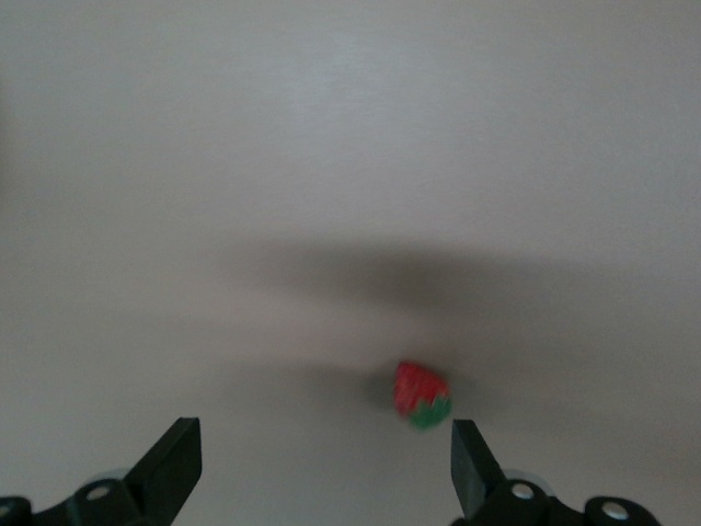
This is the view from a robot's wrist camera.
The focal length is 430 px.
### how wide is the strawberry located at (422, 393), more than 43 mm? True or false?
False.

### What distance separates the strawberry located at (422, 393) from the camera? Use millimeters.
Around 237 mm.

